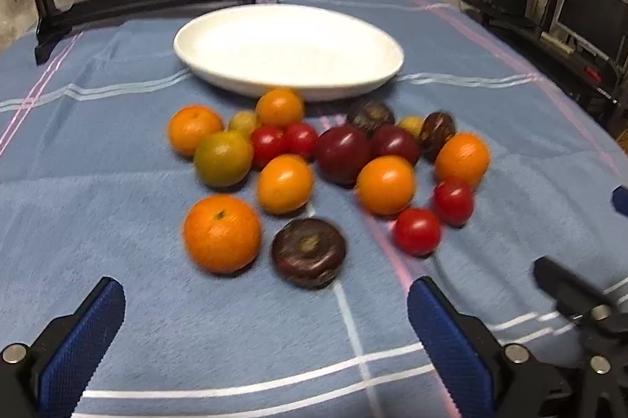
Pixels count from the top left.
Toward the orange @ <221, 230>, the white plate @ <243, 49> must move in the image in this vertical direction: down.
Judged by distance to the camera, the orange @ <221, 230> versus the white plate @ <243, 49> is closer.
